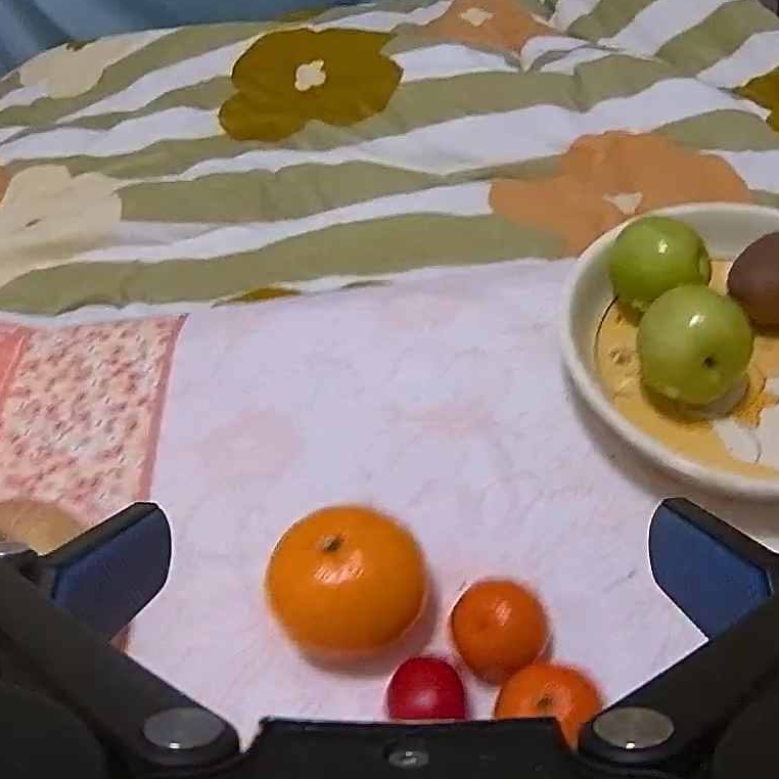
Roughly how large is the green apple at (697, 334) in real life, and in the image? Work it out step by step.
Actual span ≈ 5.3 cm
Opposite edges: (669, 399), (717, 291)
Apparent span = sqrt((717 - 669)^2 + (399 - 291)^2) = 118 px
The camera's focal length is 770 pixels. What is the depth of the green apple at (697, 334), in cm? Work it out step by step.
Distance from the camera = focal length * actual span / apparent span = 770 * 5.3 / 118 = 34.6 cm
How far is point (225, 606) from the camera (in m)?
0.30
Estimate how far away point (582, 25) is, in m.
1.13
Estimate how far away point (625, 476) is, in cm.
32.8
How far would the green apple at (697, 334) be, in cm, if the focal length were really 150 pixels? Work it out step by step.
Distance from the camera = focal length * actual span / apparent span = 150 * 5.3 / 118 = 6.7 cm
